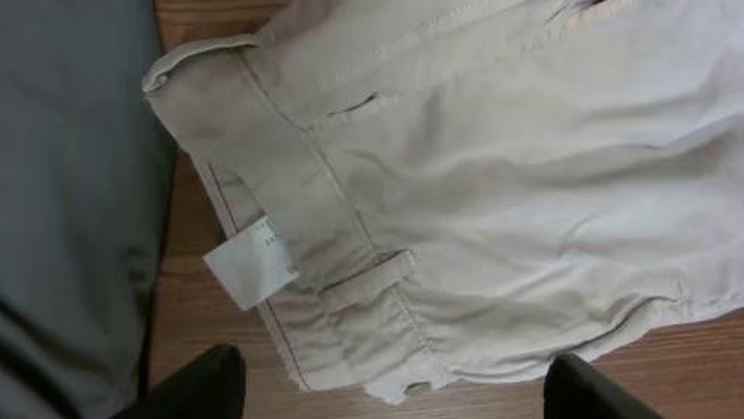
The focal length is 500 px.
In this wrist-cam shot, is the pale cream garment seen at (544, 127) on the left or the right side of the fingers?
[A] right
[B] left
A
Find the depth of the pale cream garment.
[A] 49.9 centimetres
[B] 26.7 centimetres
[C] 93.5 centimetres
[D] 175.0 centimetres
B
